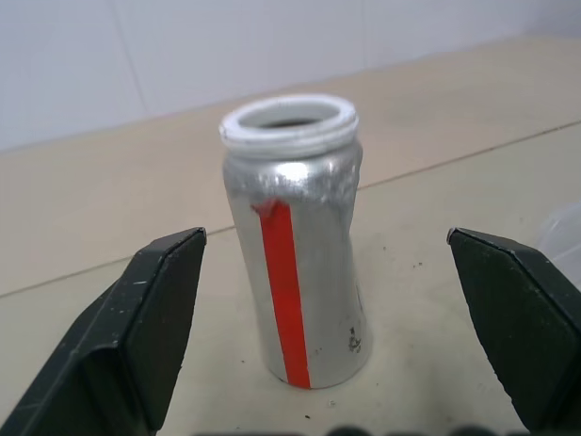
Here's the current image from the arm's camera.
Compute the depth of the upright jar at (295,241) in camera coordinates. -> The upright jar at (295,241) sits about 4.6 inches away.
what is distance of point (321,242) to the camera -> It's 4.6 inches away.
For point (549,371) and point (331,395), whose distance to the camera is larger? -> Point (331,395).
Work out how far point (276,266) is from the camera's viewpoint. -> The depth is 4.8 inches.
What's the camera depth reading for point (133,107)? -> That's 21.5 inches.
